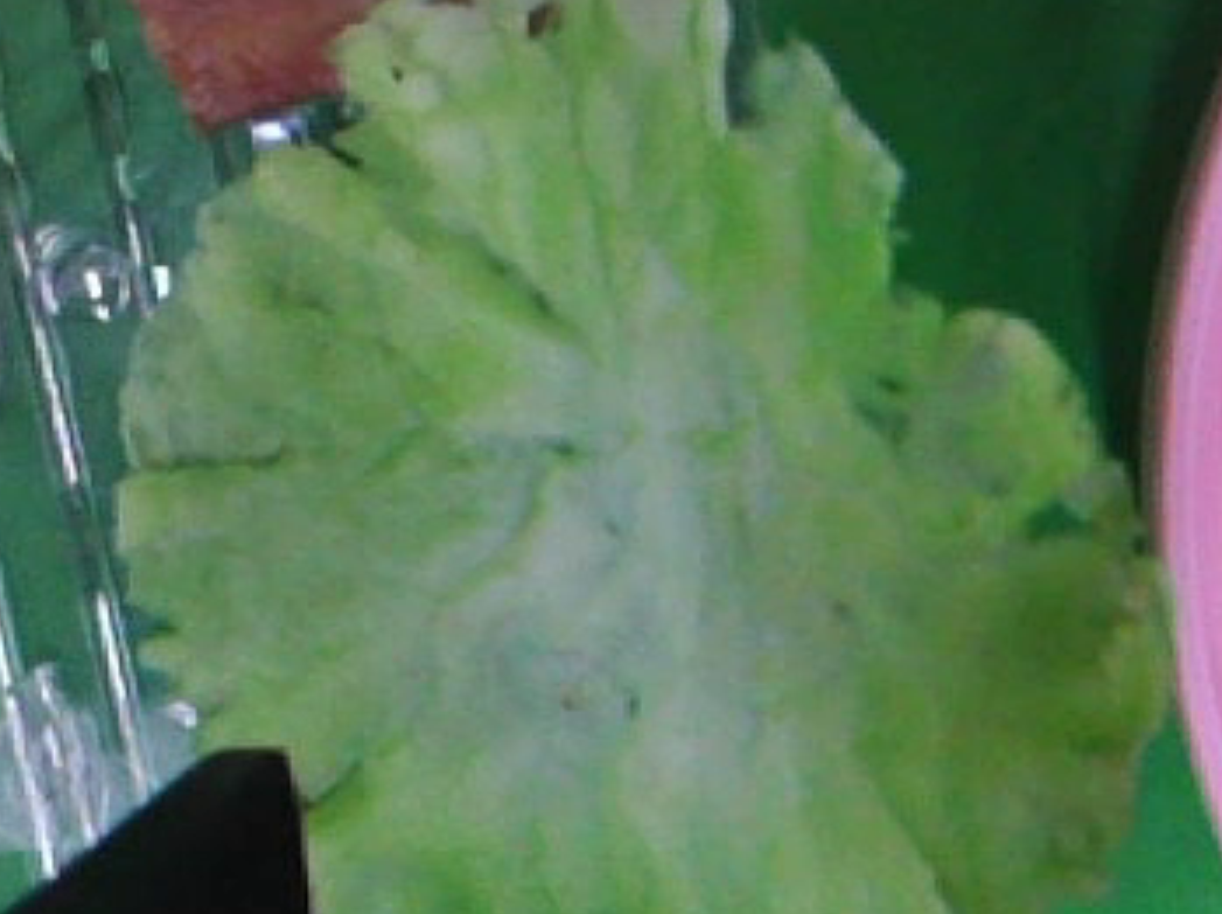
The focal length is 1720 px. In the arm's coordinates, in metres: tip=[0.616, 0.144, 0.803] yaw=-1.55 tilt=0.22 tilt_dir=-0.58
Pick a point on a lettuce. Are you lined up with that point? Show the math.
Lettuce: pixel (614, 702)
Spot straight below the gripper: (731, 726)
Error right in the image ≈ -0.009 m
Error up in the image ≈ -0.005 m
Image right, in the arm's axes = (cos(yaw), sin(yaw)) = (cos(-1.55), sin(-1.55)) = (0.021, -1.000)
Image up, in the arm's axes = (-sin(yaw), cos(yaw)) = (1.000, 0.021)
Move = error right × image right + error up × image up = -0.009 × (0.021, -1.000) + (-0.005) × (1.000, 0.021) = (-0.005, 0.009) m
New position = tip + move = (0.616, 0.144) + (-0.005, 0.009) = (0.611, 0.153) m
Length of the move = √((-0.005)² + 0.009²) = 0.010 m
Lined up (within 0.02 m)? 0.010 < 0.02, so yes
